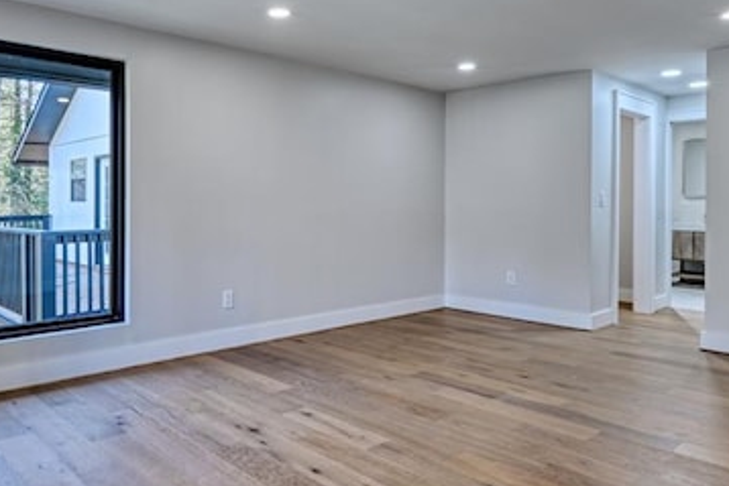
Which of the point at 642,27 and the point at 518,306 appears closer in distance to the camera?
the point at 642,27

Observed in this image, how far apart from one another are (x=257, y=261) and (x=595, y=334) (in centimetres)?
280

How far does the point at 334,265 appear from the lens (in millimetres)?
5312

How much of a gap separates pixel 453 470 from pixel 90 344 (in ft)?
7.77

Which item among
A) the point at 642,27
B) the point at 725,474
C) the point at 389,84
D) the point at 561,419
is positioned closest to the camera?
the point at 725,474

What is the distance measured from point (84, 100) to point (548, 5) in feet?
9.46

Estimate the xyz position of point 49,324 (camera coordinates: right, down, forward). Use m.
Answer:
(-1.94, 0.50, 3.64)

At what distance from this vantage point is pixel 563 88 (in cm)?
547

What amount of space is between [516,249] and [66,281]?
3.87m

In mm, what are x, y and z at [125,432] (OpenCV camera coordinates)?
(-1138, 892, 2865)

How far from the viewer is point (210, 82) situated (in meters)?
4.26

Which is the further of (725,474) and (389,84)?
(389,84)

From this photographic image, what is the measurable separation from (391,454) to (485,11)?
2555 millimetres

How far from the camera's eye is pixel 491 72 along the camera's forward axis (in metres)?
5.39

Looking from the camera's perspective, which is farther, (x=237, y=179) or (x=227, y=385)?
(x=237, y=179)

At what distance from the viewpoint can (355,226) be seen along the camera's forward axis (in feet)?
18.0

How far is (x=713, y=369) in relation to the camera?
14.2 ft

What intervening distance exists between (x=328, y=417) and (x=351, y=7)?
2304 millimetres

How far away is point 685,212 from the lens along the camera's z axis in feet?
30.0

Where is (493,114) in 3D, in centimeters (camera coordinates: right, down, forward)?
(120, -123, 596)

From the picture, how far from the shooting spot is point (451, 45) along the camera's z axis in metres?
4.47

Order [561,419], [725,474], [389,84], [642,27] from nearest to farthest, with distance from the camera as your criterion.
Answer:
1. [725,474]
2. [561,419]
3. [642,27]
4. [389,84]

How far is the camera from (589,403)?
3.52 meters
